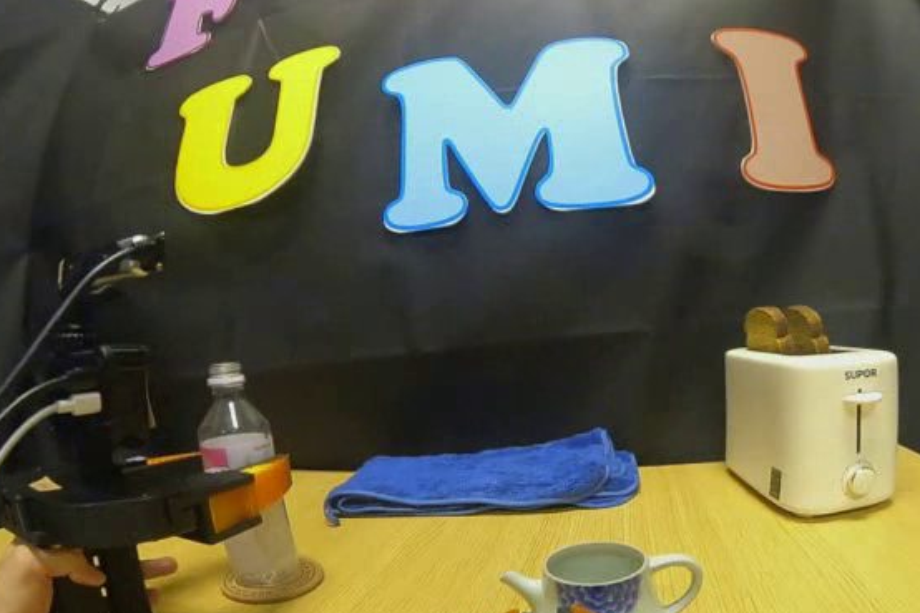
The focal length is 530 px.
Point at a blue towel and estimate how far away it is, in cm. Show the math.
Pixel: (577, 469)
Endpoints: (342, 484), (636, 466)
Span in the image = √((636 - 342)² + (484 - 466)²) = 295 px
Actual span ≈ 33.9 cm
Distance from the camera = focal length × actual span / span in the image = 530 × 33.9 / 295 = 60.9 cm
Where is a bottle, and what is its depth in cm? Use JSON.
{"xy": [238, 427], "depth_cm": 34.1}
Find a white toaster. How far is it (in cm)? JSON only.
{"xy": [812, 402], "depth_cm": 41.8}
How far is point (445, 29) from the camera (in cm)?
62.2
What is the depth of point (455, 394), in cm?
68.8
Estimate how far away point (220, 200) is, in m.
0.65
